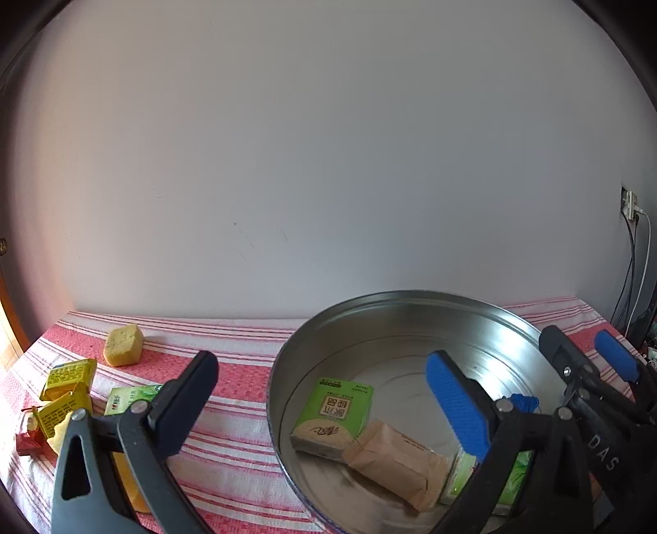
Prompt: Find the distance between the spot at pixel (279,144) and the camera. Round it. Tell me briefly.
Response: The distance between the lens and the spot at pixel (279,144) is 25 cm.

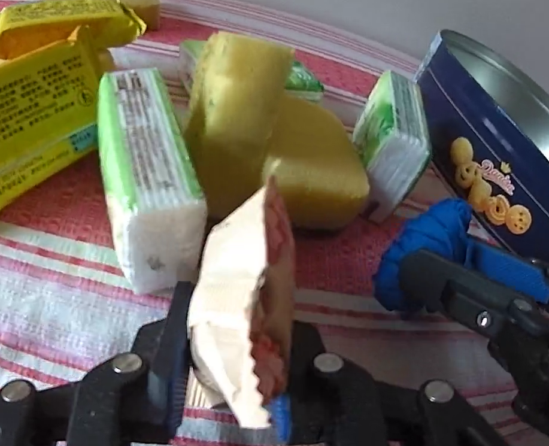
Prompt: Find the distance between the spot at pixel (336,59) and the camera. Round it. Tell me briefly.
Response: The distance between the lens and the spot at pixel (336,59) is 29 cm.

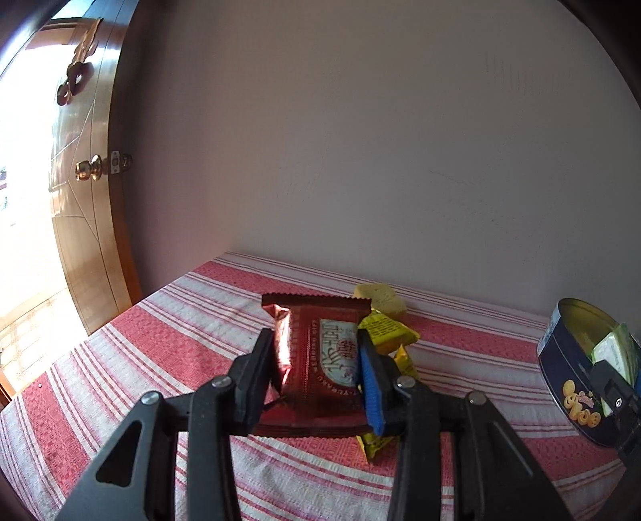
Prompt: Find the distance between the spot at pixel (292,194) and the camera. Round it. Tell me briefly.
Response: The distance between the lens and the spot at pixel (292,194) is 38 cm.

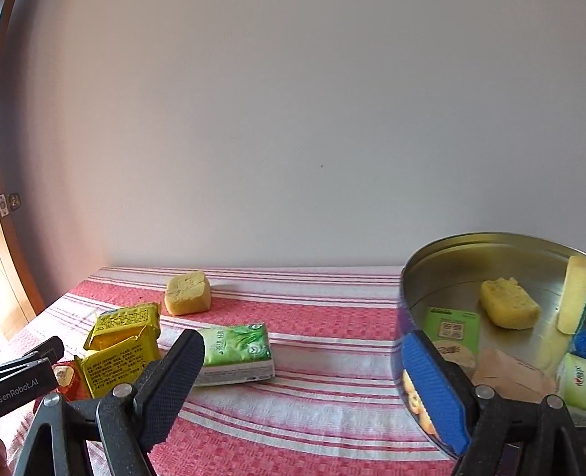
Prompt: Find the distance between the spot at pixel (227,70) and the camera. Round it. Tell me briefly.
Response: The distance between the lens and the spot at pixel (227,70) is 31 cm.

